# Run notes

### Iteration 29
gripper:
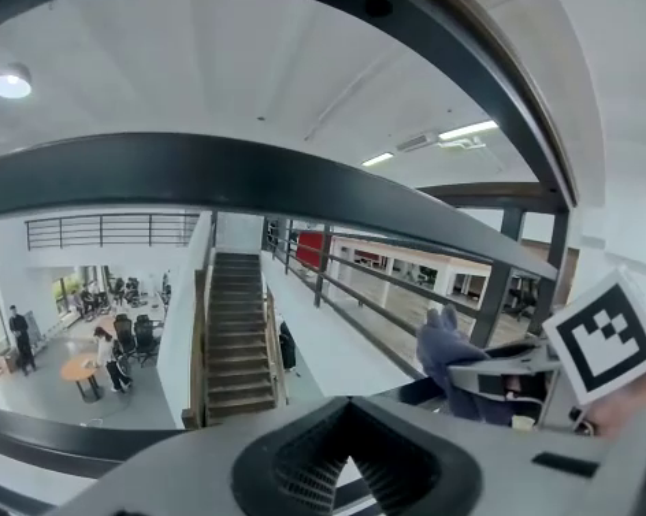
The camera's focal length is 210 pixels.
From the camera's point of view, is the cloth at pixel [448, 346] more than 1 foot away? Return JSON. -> {"value": false}
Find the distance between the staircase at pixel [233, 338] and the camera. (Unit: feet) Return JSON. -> {"value_ft": 12.9}
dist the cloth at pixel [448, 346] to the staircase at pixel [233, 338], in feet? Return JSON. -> {"value_ft": 14.8}
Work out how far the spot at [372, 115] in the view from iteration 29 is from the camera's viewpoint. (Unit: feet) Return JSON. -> {"value_ft": 13.1}

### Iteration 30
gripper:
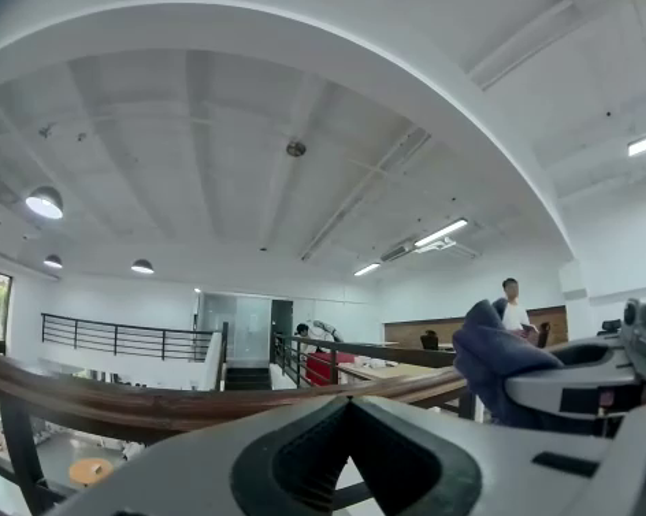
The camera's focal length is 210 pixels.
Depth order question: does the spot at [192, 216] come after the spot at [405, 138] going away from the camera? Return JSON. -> {"value": true}
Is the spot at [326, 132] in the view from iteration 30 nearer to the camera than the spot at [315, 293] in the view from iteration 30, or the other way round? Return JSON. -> {"value": "spot at [326, 132] in the view from iteration 30"}
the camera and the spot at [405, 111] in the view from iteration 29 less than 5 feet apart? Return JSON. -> {"value": false}
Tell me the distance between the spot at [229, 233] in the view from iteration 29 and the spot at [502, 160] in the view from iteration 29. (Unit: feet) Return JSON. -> {"value_ft": 26.2}
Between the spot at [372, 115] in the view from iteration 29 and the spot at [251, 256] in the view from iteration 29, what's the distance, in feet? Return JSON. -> {"value_ft": 14.9}
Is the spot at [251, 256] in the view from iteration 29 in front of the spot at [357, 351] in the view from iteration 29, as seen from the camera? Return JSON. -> {"value": false}
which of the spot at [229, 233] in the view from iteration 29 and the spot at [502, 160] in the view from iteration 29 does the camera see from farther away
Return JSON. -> {"value": "spot at [229, 233] in the view from iteration 29"}
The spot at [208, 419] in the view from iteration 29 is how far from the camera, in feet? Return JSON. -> {"value_ft": 8.6}
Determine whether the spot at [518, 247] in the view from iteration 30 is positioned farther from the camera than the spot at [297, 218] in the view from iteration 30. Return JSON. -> {"value": false}
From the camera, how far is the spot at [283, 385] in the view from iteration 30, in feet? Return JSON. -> {"value_ft": 12.0}
